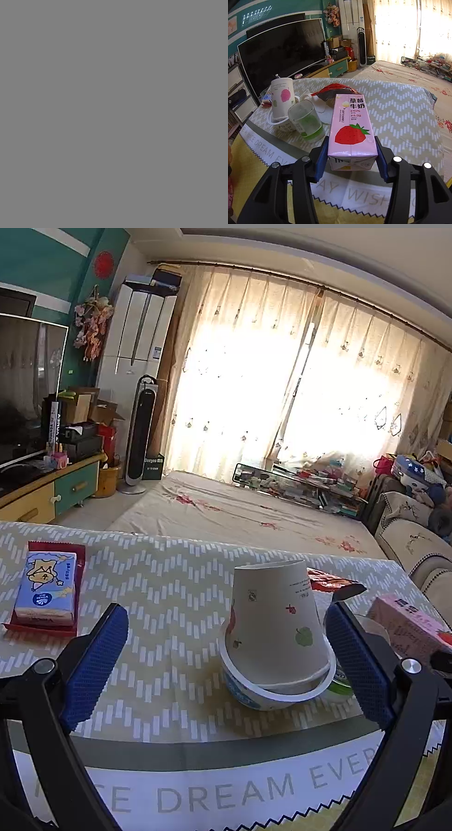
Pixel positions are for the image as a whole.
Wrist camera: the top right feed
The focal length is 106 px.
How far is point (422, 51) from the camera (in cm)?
165.7
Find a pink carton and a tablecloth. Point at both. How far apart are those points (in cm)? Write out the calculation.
Pink carton: pixel (351, 127), depth ≈ 11.8 cm
Tablecloth: pixel (395, 110), depth ≈ 22.4 cm
Gap in the image plane ≈ 10.1 cm
Depth gap = 22.4 - 11.8 = 10.6 cm
Straight-line distance = √(gap in the image plane² + depth gap²) = √(10.1² + 10.6²) = 14.6 cm
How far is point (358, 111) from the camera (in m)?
0.14
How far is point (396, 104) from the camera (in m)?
0.23
